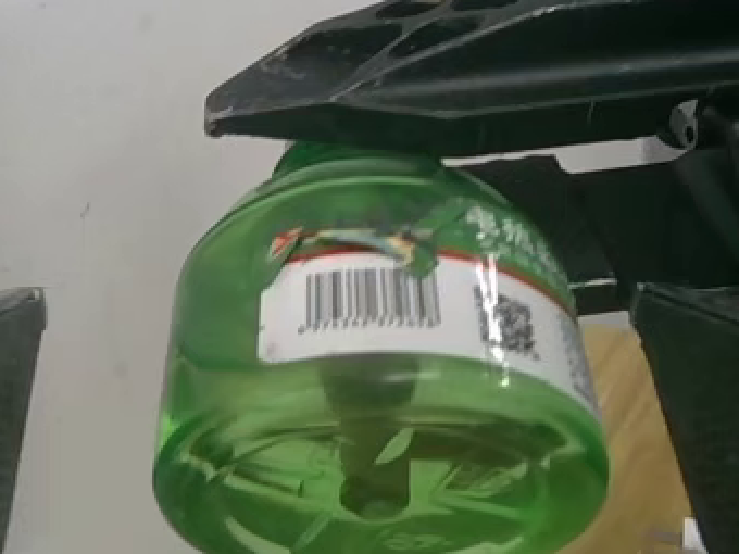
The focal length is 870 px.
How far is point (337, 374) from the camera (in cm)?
7.5
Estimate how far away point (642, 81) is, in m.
0.10
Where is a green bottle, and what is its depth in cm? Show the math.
Position in the image: (381, 422)
Opposite edges: (170, 349), (594, 397)
Span in the image = √((594 - 170)² + (397 - 349)²) = 427 px
Real span ≈ 4.1 cm
Distance = focal length × real span / span in the image = 870 × 4.1 / 427 = 8.4 cm
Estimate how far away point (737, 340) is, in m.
0.08
